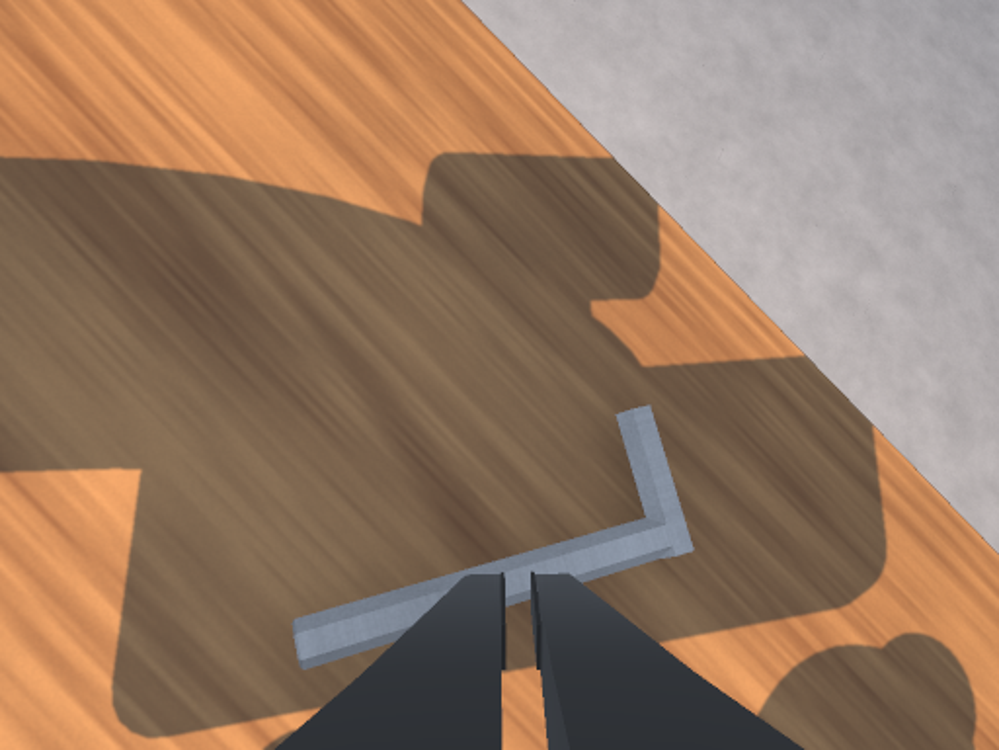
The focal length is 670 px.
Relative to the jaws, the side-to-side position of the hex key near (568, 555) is 1 cm to the right.
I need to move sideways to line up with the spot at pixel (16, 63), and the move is 11 cm to the left.
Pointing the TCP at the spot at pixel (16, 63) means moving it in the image up.
